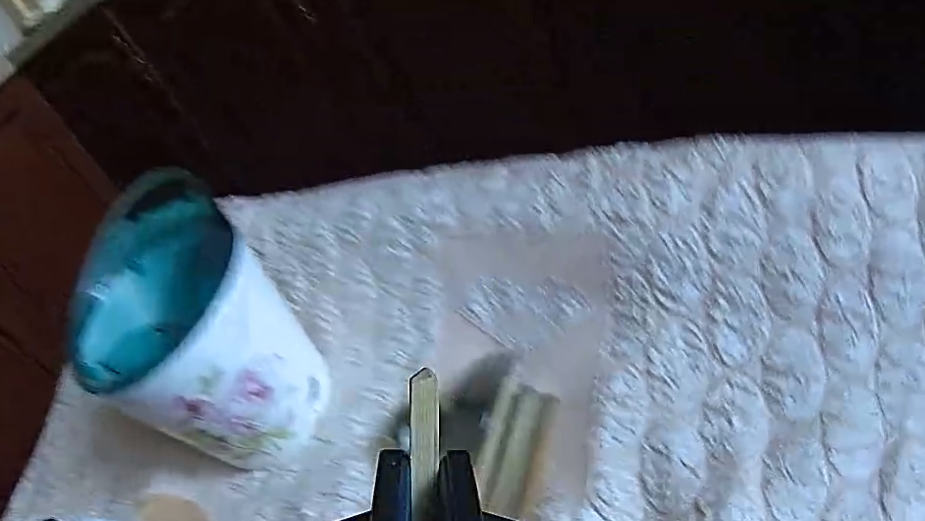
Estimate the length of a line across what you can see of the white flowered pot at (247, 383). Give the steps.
Real size ≈ 9.1 cm
Edges: (187, 443), (291, 313)
Apparent size = √((291 − 187)² + (443 − 313)²) = 166 px
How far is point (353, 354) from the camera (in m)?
0.366
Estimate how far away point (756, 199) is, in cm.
25.0
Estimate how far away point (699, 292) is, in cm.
26.2
